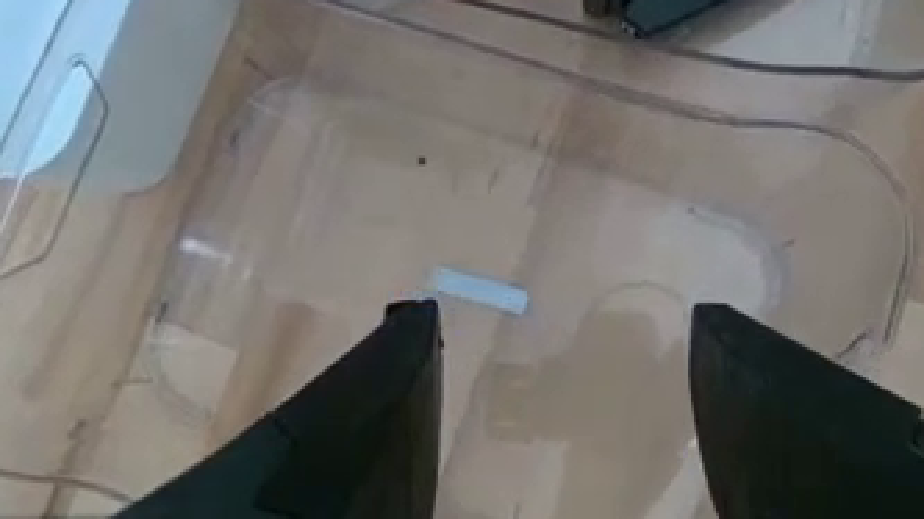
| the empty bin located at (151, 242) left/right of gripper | Left. |
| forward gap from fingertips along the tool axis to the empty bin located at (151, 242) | 9.7 inches. |
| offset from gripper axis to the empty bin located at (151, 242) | Left by 6.0 inches; down by 3.6 inches. |
